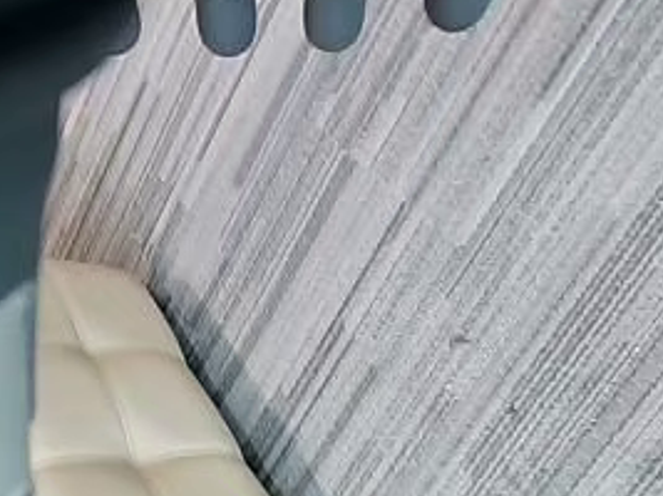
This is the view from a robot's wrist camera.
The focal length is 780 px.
Operator: Point 376,333: how much farther than point 659,385?
a) 202mm
b) 294mm
Robot: a
Operator: Point 160,110: how much farther than point 299,97?
a) 480mm
b) 924mm
c) 1778mm
d) 249mm
Robot: d
Operator: Point 388,442: how much farther than point 619,484?
a) 161mm
b) 75mm
c) 343mm
Robot: a
Operator: Give the depth of point 564,385 relative to the camera.
a) 743mm
b) 1523mm
c) 3122mm
d) 6398mm
Robot: a
